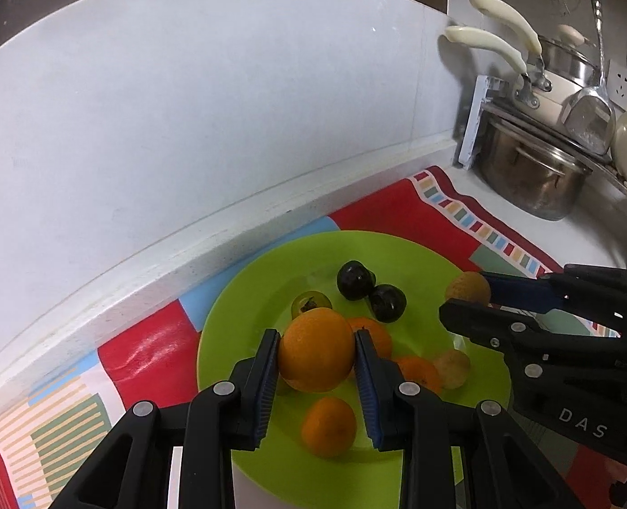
Query: I wonder if the point at (306,89) is further away from the camera than the big orange located at (316,350). Write 1 for yes and 0 for no.
Result: 1
Query: Checking: how far is the big orange located at (316,350) from the green plate located at (248,277)? (Unit: inches) Answer in a sentence.
Result: distance from the big orange located at (316,350) to the green plate located at (248,277) is roughly 4.9in
Query: Ranking the green plate located at (248,277) and the point at (464,205) by distance from the camera, which comes out farther? Answer in a sentence.
Result: Of the green plate located at (248,277) and the point at (464,205), the camera is farther from the point at (464,205).
